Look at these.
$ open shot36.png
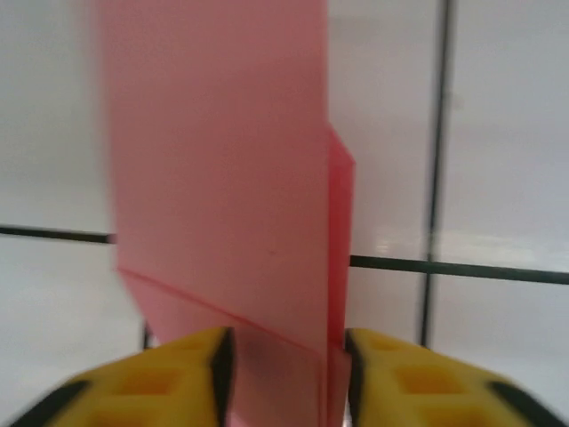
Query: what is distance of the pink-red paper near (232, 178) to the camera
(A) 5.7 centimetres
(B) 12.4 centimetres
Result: (B) 12.4 centimetres
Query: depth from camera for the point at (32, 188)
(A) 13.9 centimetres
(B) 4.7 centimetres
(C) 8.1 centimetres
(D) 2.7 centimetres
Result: (A) 13.9 centimetres
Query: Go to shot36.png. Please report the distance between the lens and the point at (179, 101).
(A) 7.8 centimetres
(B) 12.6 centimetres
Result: (B) 12.6 centimetres
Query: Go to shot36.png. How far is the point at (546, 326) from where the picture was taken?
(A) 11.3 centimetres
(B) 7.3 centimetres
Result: (A) 11.3 centimetres
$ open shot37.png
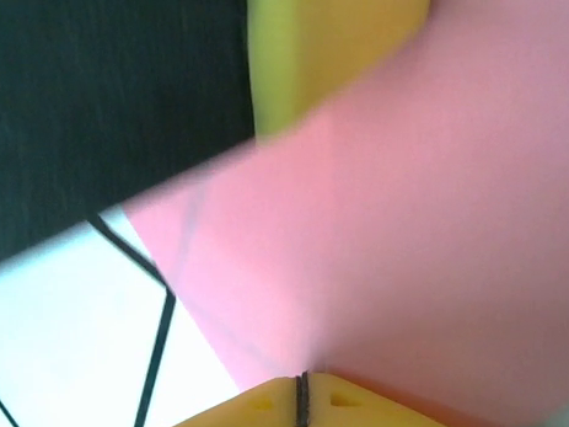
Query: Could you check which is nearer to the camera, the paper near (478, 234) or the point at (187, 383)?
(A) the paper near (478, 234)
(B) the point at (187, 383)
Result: (A) the paper near (478, 234)
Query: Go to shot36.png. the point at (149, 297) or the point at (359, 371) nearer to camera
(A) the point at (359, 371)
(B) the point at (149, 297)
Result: (A) the point at (359, 371)
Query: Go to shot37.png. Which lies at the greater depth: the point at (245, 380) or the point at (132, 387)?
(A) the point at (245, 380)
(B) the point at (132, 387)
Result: (B) the point at (132, 387)
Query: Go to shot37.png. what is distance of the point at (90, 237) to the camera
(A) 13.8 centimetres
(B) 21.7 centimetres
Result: (A) 13.8 centimetres
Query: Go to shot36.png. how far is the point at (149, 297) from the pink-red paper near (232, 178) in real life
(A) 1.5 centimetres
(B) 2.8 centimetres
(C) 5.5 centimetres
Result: (C) 5.5 centimetres
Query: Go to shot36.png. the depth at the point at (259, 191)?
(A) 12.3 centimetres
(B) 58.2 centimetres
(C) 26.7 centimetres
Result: (A) 12.3 centimetres
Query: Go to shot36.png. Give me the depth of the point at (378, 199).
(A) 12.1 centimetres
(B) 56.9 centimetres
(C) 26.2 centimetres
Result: (A) 12.1 centimetres
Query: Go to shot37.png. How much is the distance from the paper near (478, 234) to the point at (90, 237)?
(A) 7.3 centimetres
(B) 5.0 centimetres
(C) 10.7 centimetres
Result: (C) 10.7 centimetres
